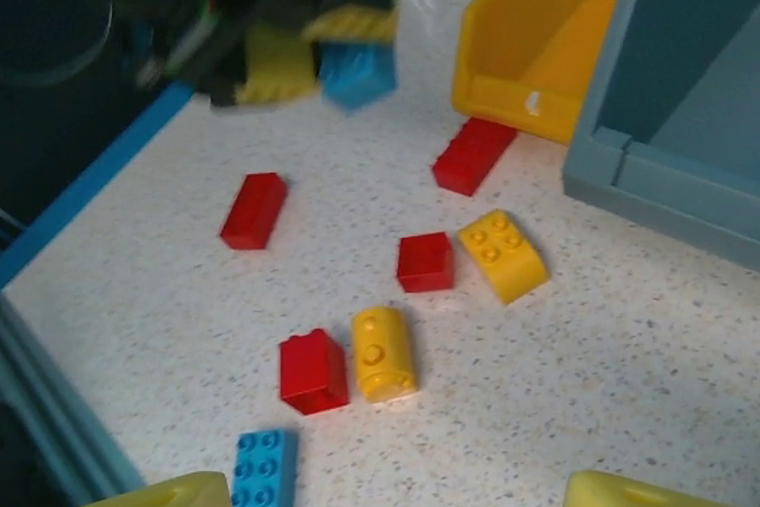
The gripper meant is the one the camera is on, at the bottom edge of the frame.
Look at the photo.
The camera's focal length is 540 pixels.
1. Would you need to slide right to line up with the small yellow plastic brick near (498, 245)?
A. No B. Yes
B. Yes
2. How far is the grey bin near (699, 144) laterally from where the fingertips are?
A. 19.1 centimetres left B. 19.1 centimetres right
B. 19.1 centimetres right
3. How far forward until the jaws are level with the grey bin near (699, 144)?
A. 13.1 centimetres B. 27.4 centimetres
B. 27.4 centimetres
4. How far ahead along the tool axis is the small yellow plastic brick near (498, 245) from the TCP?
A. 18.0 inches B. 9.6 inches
B. 9.6 inches
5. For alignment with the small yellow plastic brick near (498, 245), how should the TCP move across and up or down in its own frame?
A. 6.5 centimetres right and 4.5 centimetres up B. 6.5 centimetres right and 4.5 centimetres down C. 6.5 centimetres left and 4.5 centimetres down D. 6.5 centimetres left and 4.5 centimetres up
B. 6.5 centimetres right and 4.5 centimetres down
